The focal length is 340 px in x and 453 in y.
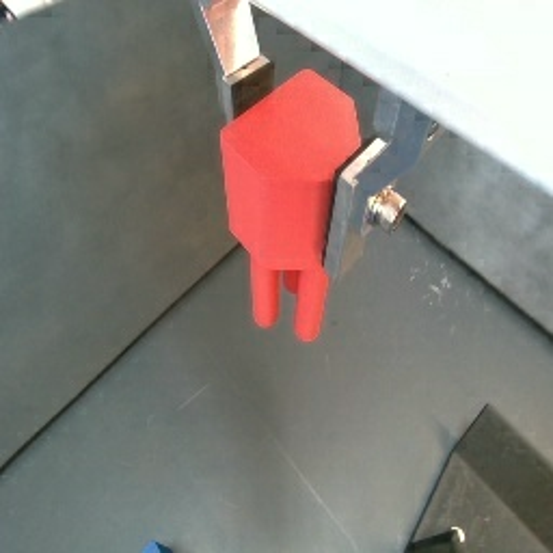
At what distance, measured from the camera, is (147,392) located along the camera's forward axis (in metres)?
0.299

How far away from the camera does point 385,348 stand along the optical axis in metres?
0.328

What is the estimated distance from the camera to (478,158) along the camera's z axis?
36.2 centimetres

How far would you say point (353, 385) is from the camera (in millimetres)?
311

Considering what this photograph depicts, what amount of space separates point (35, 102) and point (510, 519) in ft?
1.443

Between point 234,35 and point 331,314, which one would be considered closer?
point 234,35

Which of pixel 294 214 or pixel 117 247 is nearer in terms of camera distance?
pixel 294 214

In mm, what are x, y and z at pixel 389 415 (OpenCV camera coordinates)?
(107, 91, 300)

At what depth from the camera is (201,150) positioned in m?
0.336

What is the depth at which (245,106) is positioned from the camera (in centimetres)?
14.4

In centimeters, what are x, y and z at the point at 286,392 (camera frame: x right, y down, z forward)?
(1.5, 7.6, 30.5)

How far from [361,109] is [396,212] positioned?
1.096 ft

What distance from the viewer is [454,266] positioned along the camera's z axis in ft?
1.237

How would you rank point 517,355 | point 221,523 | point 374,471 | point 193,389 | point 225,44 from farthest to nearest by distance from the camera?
point 517,355, point 193,389, point 374,471, point 221,523, point 225,44

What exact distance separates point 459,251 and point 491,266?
0.109ft

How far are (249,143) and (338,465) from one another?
225mm

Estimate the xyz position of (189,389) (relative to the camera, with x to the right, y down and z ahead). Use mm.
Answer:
(-72, 74, 302)

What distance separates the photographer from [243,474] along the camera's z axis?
0.897 feet

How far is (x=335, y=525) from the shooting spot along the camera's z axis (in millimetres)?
260

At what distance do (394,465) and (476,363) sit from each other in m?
0.119

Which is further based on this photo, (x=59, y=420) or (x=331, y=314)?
(x=331, y=314)

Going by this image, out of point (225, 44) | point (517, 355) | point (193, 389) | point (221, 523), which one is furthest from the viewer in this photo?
point (517, 355)

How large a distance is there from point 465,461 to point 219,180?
29.5 centimetres
